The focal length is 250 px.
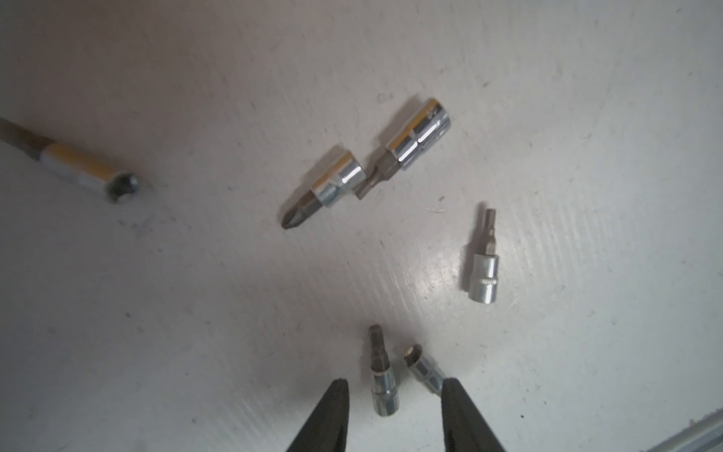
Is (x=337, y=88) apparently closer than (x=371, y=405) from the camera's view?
Yes

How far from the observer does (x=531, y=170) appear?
0.327 ft

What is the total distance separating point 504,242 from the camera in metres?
0.104

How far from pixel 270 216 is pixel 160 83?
0.050m

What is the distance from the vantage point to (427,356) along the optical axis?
0.351ft

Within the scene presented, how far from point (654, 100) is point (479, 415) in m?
0.133

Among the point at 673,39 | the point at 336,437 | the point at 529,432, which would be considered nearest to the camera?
the point at 336,437

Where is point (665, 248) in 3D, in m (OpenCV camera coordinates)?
(0.134, 0.005, 0.116)

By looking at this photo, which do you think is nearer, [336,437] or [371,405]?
[336,437]

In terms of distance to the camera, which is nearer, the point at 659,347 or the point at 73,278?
the point at 73,278

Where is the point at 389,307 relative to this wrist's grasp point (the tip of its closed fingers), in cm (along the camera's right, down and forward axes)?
(0.6, -2.3, 0.7)

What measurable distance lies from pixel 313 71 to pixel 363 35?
20mm

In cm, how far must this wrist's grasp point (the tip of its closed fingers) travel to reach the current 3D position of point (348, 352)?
1.4

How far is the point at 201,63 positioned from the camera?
0.079m

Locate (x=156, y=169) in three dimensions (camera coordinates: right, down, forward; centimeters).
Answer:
(-7.1, -2.0, 8.3)

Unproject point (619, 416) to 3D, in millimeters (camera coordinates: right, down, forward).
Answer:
(129, 89, 132)

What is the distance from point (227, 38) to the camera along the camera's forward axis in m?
0.079

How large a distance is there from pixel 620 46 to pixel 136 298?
199 mm

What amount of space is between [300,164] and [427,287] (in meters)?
0.066

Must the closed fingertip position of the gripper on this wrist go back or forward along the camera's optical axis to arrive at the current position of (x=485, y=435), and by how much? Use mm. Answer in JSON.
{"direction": "back", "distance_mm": 31}

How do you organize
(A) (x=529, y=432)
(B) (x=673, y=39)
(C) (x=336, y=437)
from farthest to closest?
(A) (x=529, y=432) > (B) (x=673, y=39) > (C) (x=336, y=437)

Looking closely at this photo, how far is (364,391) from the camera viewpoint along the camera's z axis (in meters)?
0.108

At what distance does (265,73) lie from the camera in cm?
8.2

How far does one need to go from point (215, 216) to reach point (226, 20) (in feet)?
0.190

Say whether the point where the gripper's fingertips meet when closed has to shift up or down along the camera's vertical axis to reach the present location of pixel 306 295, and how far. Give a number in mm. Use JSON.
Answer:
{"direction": "up", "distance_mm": 29}

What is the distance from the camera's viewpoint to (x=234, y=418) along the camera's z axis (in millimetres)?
103

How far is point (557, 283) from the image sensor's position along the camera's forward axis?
111mm
